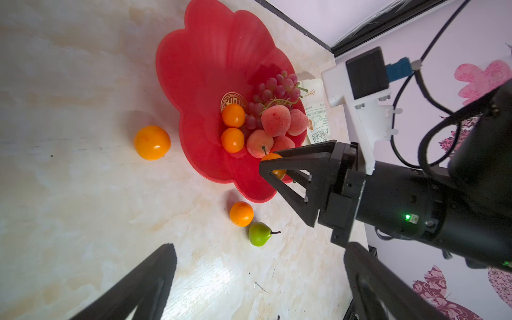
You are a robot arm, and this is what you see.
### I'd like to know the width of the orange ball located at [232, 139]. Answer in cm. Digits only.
3.1

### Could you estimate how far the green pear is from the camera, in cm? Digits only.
25.6

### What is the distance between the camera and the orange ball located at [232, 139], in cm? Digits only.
23.8

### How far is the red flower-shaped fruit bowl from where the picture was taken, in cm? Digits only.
25.8

